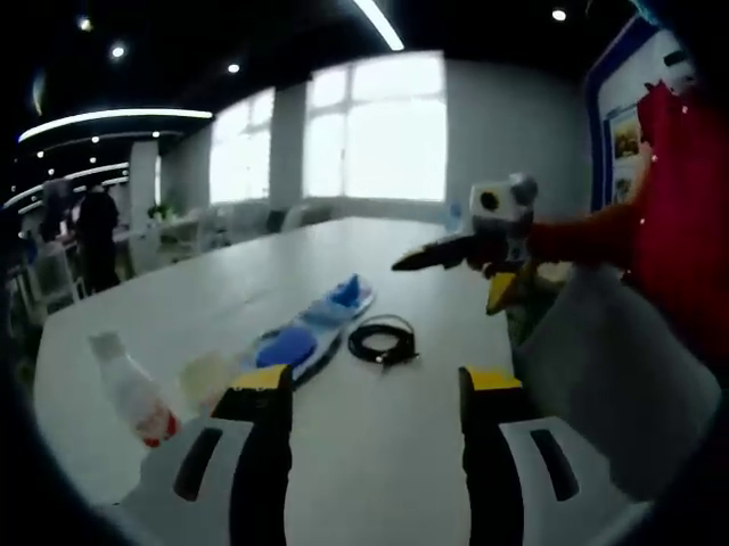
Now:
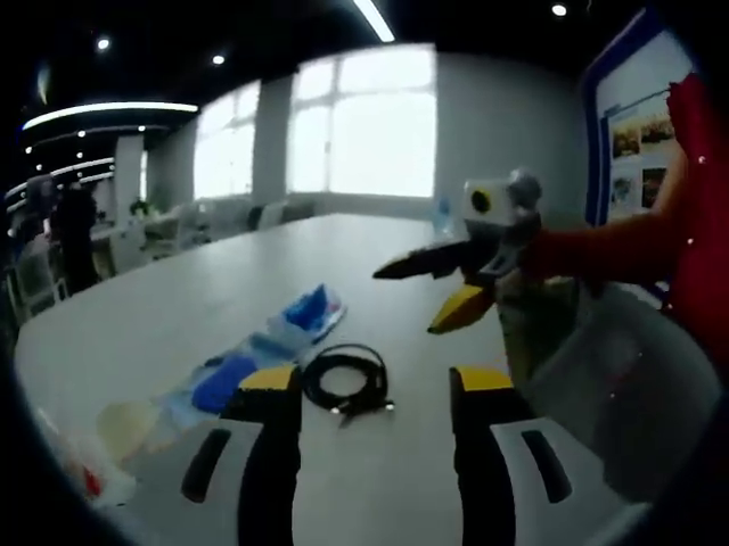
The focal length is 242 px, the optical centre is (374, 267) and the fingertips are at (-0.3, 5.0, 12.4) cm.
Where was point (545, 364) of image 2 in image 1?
[532, 332]
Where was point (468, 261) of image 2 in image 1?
[477, 253]
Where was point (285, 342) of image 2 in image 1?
[331, 318]
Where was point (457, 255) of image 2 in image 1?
[467, 248]
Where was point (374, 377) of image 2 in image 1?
[404, 339]
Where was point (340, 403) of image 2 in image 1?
[382, 354]
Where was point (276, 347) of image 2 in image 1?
[324, 321]
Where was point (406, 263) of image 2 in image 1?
[421, 255]
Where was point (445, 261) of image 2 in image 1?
[457, 252]
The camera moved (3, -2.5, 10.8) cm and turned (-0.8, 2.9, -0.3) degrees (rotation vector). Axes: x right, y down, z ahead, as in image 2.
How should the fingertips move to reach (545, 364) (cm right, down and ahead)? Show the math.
Match in image 1: (532, 332)
Lens distortion: too large to triangulate
Estimated depth ~ 24.2 cm
Right of the camera ~ 22.6 cm
Down from the camera ~ 12.9 cm
From the fingertips = (right, down, depth) - fingertips = (22.6, 12.9, 24.2) - (-0.3, 5.0, 12.4) = (22.9, 7.9, 11.8) cm
Would the fingertips close on that exact spot? no
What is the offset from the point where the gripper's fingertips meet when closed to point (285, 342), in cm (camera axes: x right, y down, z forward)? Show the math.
Match in image 1: (331, 318)
Lens distortion: too large to triangulate
Estimated depth ~ 31.8 cm
Right of the camera ~ -12.7 cm
Down from the camera ~ 10.9 cm
From the fingertips = (right, down, depth) - fingertips = (-12.7, 10.9, 31.8) - (-0.3, 5.0, 12.4) = (-12.4, 5.9, 19.4) cm
Would the fingertips close on that exact spot? no
